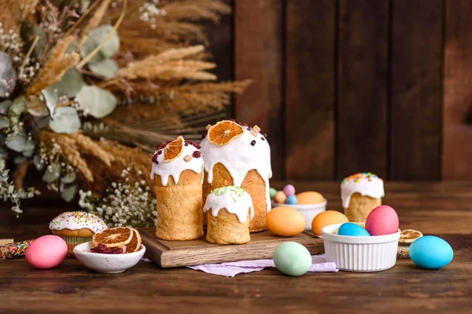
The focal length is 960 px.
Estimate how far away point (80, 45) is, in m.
1.632
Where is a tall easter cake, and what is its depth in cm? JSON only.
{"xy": [238, 164], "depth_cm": 134.0}
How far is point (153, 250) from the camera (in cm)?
126.9
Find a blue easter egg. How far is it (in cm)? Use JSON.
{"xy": [431, 252], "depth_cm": 122.5}
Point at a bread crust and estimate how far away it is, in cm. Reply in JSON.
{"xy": [179, 207], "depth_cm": 129.1}
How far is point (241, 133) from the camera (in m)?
1.344
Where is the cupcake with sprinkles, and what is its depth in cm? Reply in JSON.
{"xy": [76, 228], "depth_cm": 129.1}
